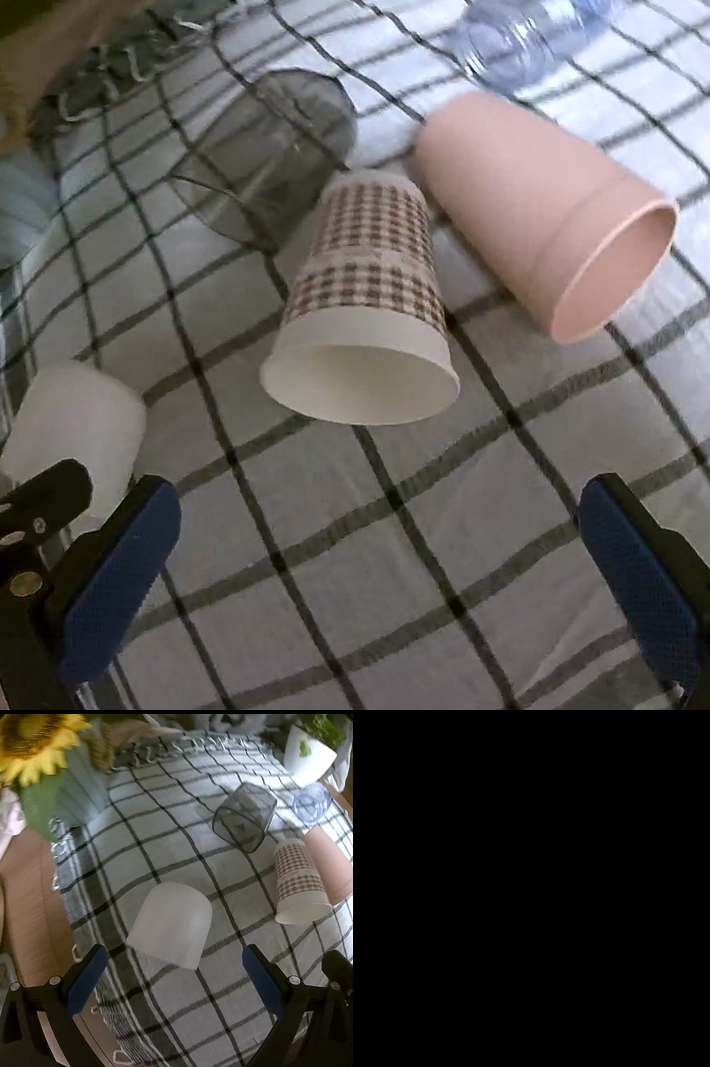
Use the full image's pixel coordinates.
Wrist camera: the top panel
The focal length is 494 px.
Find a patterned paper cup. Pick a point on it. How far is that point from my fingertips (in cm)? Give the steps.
Where the fingertips would meet: at (382, 474), depth ~ 12.9 cm
Patterned paper cup: at (362, 309), depth ~ 16.0 cm
Forward = object depth - fingertip depth = 16.0 - 12.9 = 3.1 cm
Right of the fingertips ~ -0.6 cm
Down from the fingertips ~ -4.6 cm
Straight-line distance = sqrt(forward**2 + right**2 + down**2) = sqrt(3.1**2 + (-0.6)**2 + (-4.6)**2) = 5.6 cm
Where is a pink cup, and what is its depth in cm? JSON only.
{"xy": [546, 221], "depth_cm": 16.0}
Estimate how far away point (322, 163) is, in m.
0.263
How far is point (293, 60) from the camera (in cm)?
32.8
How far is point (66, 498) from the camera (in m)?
0.124
